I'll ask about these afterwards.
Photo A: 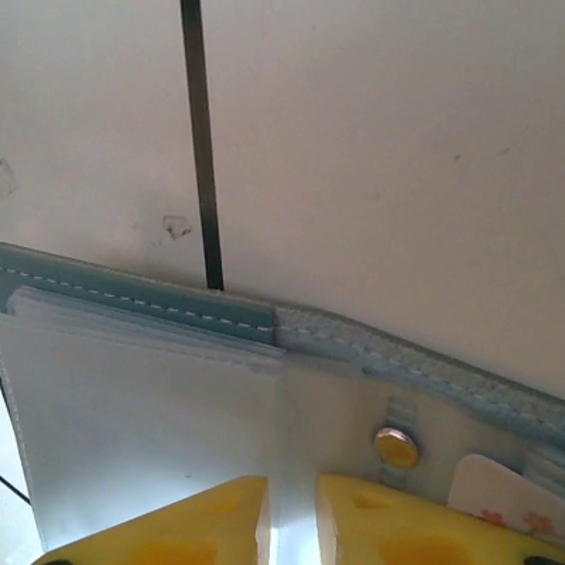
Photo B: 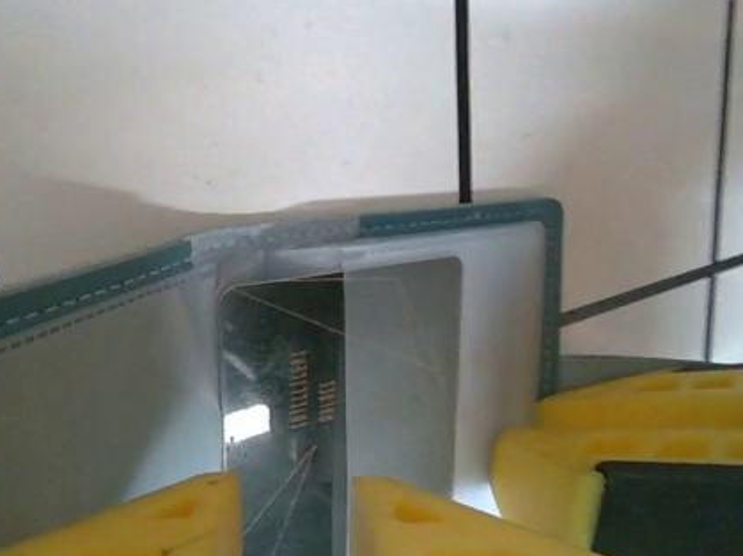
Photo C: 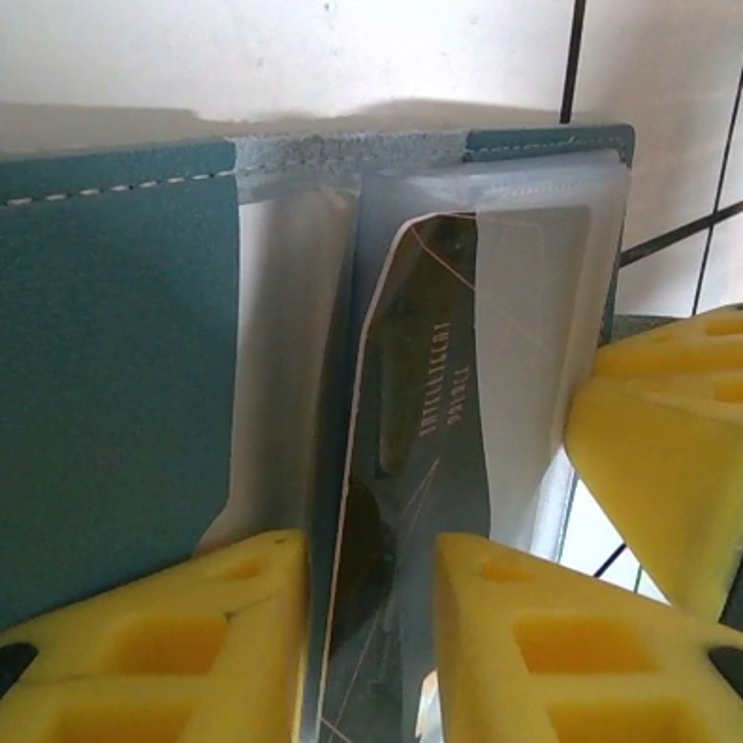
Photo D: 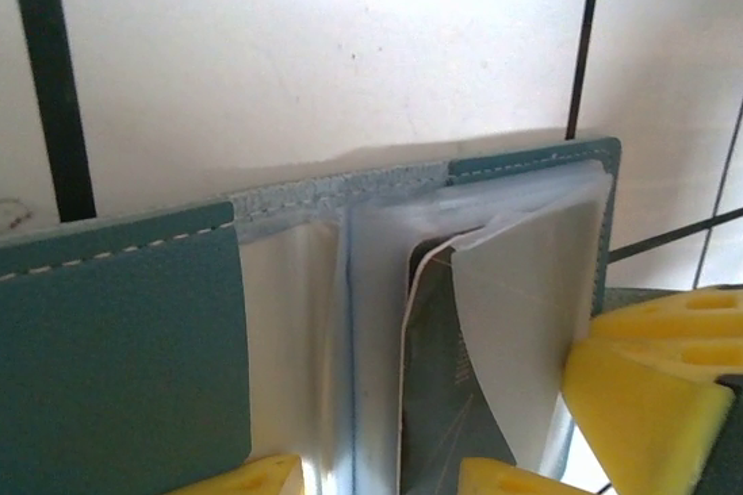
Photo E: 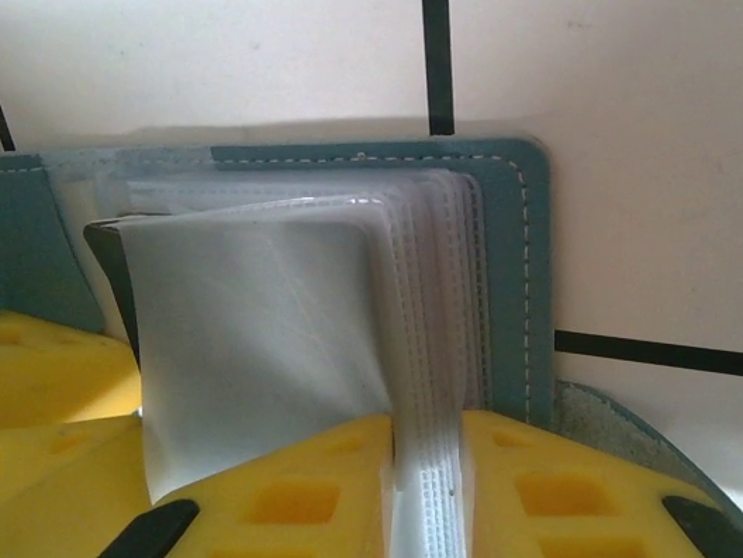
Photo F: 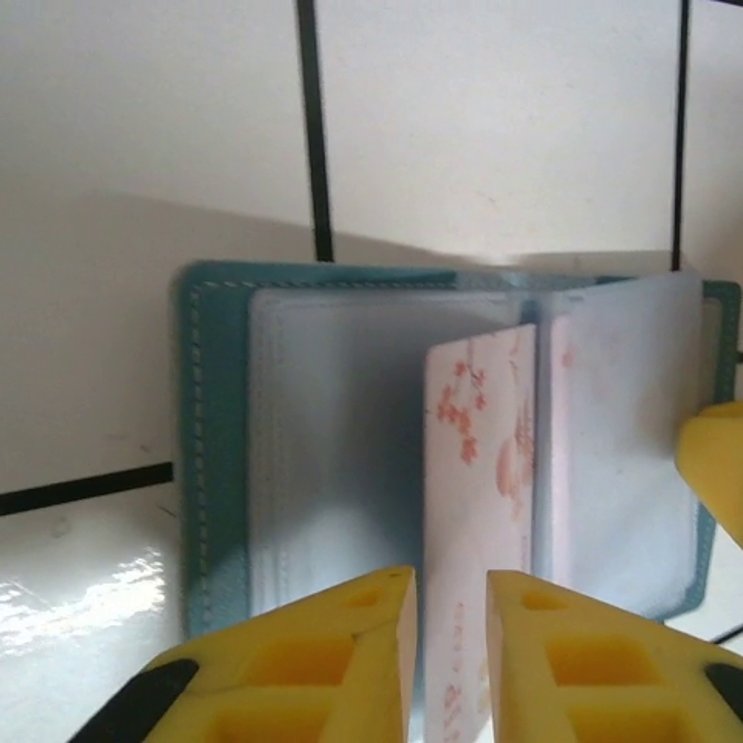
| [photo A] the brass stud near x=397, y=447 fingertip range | 2.3 cm |
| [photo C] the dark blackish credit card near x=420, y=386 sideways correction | right: 0.6 cm |
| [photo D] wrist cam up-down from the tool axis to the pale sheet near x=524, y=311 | up: 2.0 cm |
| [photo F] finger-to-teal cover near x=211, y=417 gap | 5.0 cm |
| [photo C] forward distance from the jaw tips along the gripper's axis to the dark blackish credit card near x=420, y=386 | 0.8 cm |
